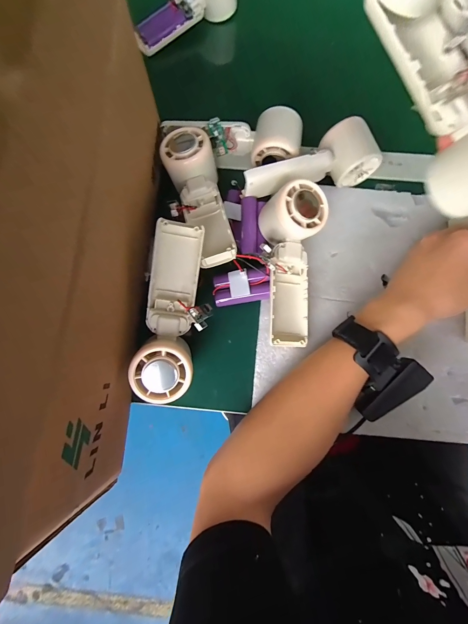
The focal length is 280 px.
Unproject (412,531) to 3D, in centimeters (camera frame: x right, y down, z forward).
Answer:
(21.7, 26.6, 34.0)

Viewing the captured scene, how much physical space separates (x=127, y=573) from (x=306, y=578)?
2.970 ft

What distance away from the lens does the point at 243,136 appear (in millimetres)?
332

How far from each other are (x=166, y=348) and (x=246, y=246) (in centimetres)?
14.2

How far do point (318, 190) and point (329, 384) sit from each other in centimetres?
18.9

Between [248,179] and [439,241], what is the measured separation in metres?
0.194

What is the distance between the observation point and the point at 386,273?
1.065 feet

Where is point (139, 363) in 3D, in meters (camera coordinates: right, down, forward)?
(-0.084, 0.045, 0.247)

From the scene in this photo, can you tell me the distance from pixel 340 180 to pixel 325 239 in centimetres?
7.2

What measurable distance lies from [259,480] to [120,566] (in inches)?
40.56

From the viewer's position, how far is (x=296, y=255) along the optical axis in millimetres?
293

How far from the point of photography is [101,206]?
28.9 cm

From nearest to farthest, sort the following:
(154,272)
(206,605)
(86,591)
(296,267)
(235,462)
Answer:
(206,605) < (235,462) < (154,272) < (296,267) < (86,591)

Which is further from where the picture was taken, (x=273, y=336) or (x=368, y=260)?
(x=368, y=260)

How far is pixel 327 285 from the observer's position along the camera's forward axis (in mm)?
317

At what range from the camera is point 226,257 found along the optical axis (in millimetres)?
282

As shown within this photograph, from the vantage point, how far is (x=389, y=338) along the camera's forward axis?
24.2cm

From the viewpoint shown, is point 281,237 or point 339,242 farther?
point 339,242

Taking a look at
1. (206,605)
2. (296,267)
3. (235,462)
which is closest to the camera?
(206,605)

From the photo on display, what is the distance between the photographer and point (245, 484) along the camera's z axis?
22.4cm

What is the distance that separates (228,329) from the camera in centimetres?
31.6

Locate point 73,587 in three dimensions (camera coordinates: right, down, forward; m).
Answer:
(-0.493, 0.847, 0.862)

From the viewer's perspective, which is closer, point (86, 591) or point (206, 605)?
point (206, 605)
